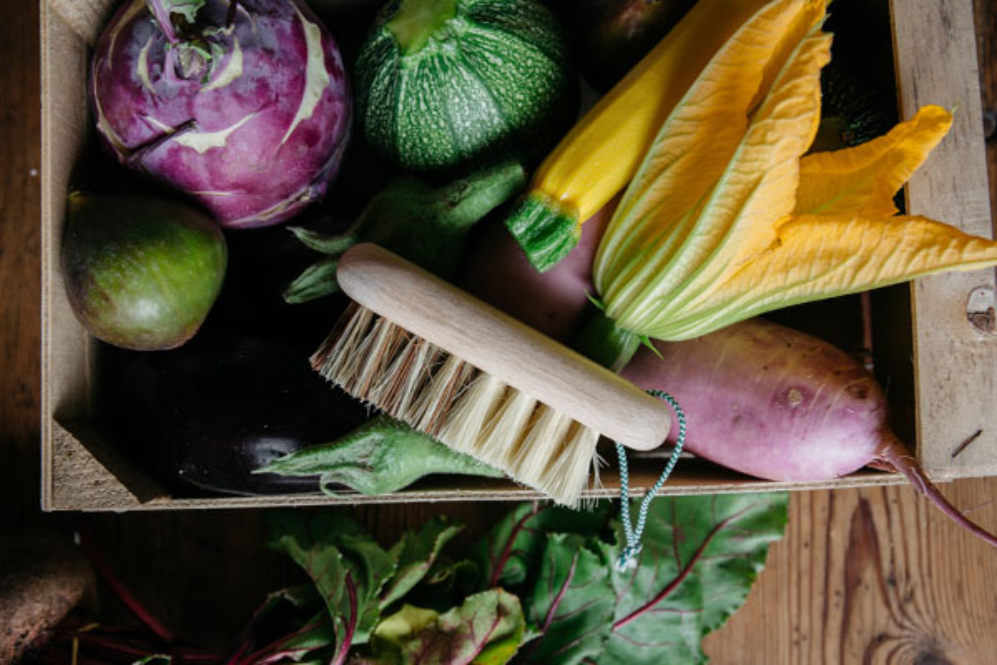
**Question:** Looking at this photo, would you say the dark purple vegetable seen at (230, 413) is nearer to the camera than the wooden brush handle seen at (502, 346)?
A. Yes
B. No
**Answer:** B. No

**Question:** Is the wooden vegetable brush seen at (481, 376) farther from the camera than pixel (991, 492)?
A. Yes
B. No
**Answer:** B. No

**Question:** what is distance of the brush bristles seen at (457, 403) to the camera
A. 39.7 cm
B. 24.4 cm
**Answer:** A. 39.7 cm

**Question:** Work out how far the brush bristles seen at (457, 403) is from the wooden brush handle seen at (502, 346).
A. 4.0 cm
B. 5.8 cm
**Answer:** A. 4.0 cm

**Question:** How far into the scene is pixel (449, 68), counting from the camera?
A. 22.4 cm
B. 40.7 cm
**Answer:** B. 40.7 cm

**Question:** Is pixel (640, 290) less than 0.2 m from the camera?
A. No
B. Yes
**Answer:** A. No

